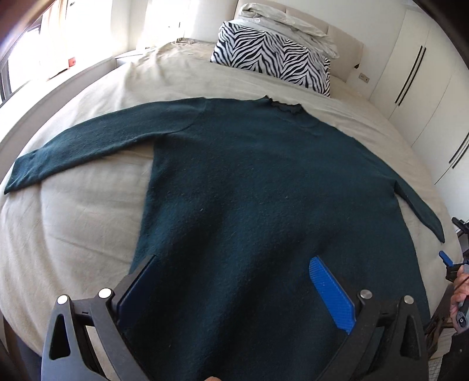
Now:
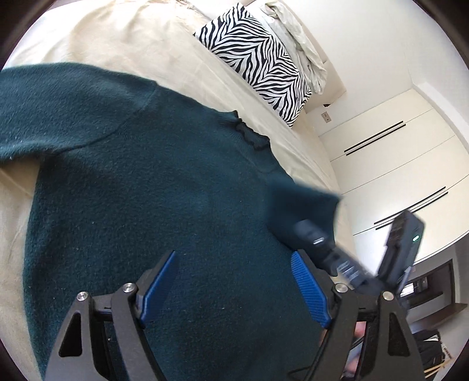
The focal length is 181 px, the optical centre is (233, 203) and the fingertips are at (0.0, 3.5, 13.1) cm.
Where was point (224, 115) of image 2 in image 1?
[259, 100]
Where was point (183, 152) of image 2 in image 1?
[238, 125]
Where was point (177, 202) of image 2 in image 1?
[242, 146]
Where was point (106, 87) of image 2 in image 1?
[175, 107]
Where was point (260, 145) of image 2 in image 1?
[296, 111]
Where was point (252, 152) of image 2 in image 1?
[291, 116]
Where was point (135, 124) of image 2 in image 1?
[202, 118]
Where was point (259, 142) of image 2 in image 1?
[295, 109]
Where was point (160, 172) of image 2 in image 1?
[227, 135]
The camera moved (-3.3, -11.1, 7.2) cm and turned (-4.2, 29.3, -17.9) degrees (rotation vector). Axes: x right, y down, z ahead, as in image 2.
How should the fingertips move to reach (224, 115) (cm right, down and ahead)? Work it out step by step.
Match in image 1: (259, 100)
Lens distortion: too large to triangulate
Estimated depth ≈ 27.0 cm
Right of the camera ≈ -1.4 cm
Down from the camera ≈ -14.4 cm
Offset = (right, down, depth) - fingertips = (-1.4, -14.4, 27.0) - (0.0, 3.5, 13.1) = (-1.4, -17.9, 13.9) cm
Is that point where the fingertips would close? no
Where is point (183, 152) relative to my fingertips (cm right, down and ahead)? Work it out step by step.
Match in image 1: (238, 125)
Lens distortion: too large to triangulate
Estimated depth ≈ 17.9 cm
Right of the camera ≈ -5.2 cm
Down from the camera ≈ -5.3 cm
Offset = (right, down, depth) - fingertips = (-5.2, -5.3, 17.9) - (0.0, 3.5, 13.1) = (-5.2, -8.8, 4.8) cm
Is that point where the fingertips would close? no
